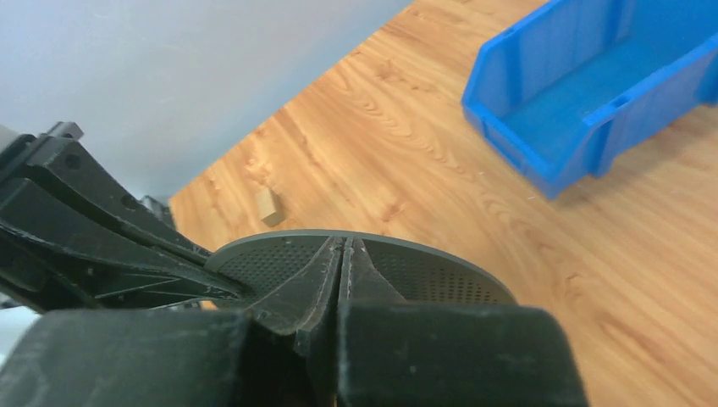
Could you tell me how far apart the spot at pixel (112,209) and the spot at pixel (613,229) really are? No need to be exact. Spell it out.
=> Forty-two centimetres
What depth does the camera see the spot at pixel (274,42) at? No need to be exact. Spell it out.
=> Sixty-two centimetres
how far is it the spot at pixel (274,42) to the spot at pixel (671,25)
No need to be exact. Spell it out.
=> Fifty-four centimetres
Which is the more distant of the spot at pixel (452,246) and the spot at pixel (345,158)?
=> The spot at pixel (345,158)
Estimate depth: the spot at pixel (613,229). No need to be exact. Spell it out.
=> Thirty-five centimetres
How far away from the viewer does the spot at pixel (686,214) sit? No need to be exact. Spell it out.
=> Thirty-four centimetres
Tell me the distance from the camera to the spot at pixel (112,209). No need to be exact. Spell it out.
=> Nineteen centimetres
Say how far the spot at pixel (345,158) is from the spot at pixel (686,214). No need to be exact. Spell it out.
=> Thirty-nine centimetres
